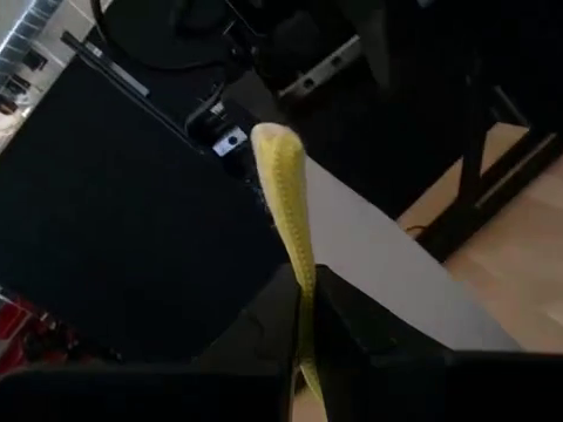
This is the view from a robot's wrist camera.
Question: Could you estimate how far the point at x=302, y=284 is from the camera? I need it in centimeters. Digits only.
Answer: 9.1

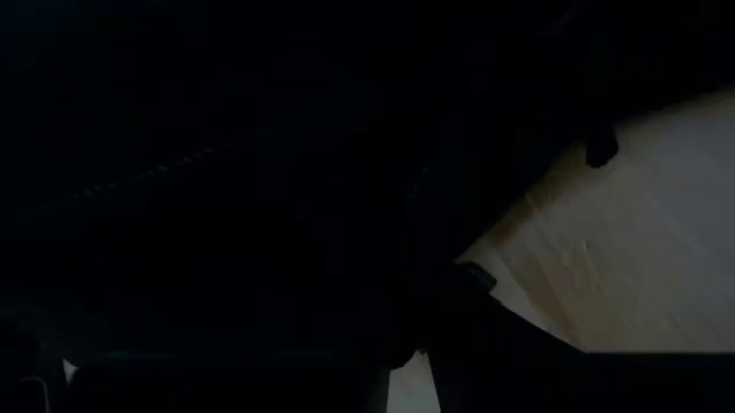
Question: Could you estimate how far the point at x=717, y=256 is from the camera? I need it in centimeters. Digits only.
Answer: 10.4

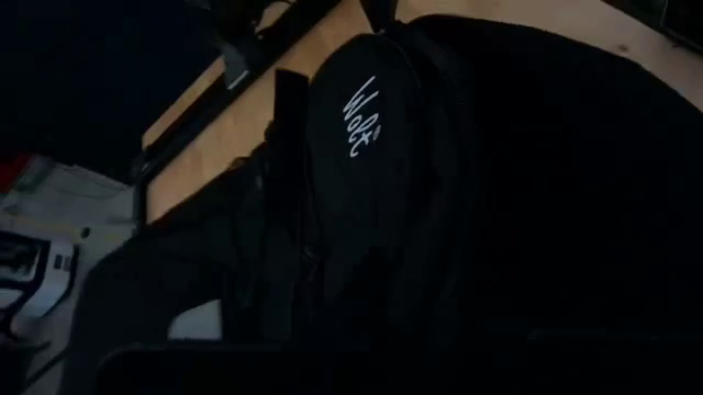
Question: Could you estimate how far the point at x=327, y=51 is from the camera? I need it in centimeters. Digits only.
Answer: 56.0

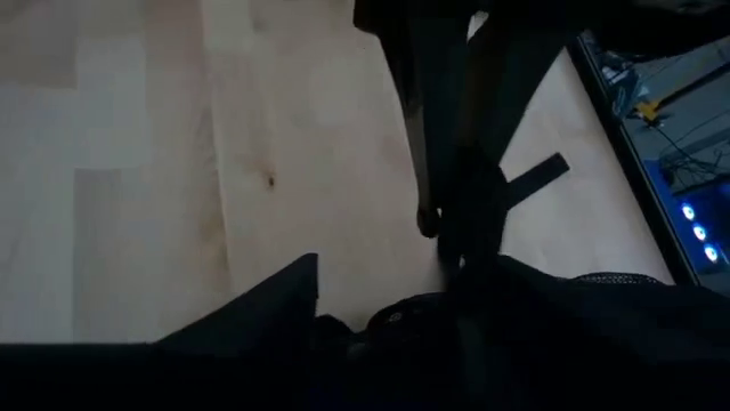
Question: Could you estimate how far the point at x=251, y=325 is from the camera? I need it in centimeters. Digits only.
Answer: 6.4

